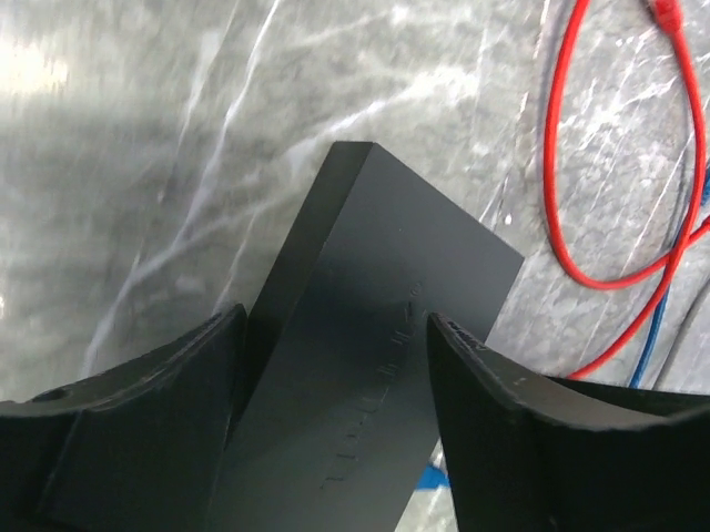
How far apart are the spot at (567, 270) and the spot at (276, 357) in real space, point to point (mm)? Leave out the unit. 200
Is the spot at (227, 487) more distant from the camera than 200 mm? no
Under 80 mm from the camera, the spot at (276, 357)? no
Depth ordering question: the spot at (236, 372) in front of the spot at (567, 270) relative to the camera? yes
Is it the case that the spot at (60, 85) lies farther from the camera than the spot at (264, 335)? no
Estimate the camera's range to the spot at (497, 297). Give it in mm. Leave out the unit. 191
